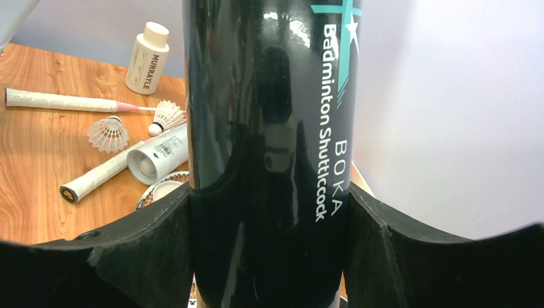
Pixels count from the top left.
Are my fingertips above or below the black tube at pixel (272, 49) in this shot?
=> below
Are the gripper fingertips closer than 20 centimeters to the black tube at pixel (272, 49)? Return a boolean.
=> true
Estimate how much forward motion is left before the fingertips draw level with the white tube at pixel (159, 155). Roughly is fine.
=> 0.20 meters
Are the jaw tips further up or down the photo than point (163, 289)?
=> up
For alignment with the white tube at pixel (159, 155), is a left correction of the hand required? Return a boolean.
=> true
